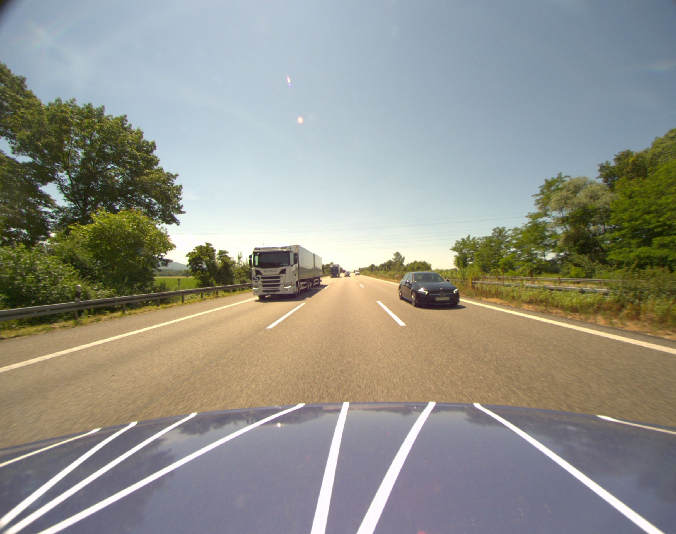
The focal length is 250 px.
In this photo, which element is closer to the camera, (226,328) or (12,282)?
(226,328)

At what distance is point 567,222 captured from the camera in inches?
1364

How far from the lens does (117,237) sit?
617 inches

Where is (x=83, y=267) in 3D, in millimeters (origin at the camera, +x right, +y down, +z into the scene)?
(-12555, 29, 13031)

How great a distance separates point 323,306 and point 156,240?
45.7ft

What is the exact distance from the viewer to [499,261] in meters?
49.7

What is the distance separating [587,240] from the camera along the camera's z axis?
36.8 m

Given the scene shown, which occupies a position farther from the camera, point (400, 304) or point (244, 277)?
point (244, 277)

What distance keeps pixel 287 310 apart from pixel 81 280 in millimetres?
10606

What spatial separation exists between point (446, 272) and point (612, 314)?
14602mm

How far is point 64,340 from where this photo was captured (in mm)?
7492

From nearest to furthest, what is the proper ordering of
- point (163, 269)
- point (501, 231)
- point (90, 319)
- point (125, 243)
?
point (90, 319)
point (125, 243)
point (163, 269)
point (501, 231)

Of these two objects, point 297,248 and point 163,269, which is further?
point 163,269

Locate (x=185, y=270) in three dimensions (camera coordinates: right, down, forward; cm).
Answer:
(-1335, 34, 2276)

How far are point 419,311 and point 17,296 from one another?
1524cm

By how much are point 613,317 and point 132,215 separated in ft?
74.7

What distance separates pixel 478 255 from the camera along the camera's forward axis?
55.2 m

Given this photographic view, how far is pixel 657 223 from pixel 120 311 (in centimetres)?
4689

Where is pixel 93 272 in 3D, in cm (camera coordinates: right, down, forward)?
(-1239, 31, 1332)

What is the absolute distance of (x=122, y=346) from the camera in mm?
6500

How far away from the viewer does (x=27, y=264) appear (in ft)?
33.6

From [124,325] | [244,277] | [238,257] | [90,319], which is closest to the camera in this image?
[124,325]

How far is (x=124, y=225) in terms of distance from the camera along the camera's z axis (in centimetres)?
1496
